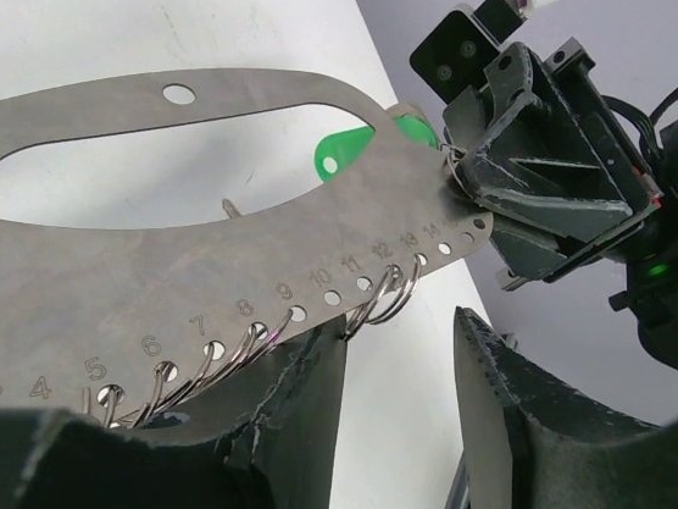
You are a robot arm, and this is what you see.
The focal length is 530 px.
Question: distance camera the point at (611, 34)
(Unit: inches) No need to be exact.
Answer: approx. 21 in

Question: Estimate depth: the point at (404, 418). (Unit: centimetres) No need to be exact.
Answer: approx. 44 cm

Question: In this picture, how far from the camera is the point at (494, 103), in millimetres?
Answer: approx. 231 mm

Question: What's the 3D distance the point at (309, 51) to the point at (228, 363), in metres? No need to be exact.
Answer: approx. 0.40 m

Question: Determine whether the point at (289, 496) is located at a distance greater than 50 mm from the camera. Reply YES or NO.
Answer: YES

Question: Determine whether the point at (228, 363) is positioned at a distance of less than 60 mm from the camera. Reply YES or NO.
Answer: NO

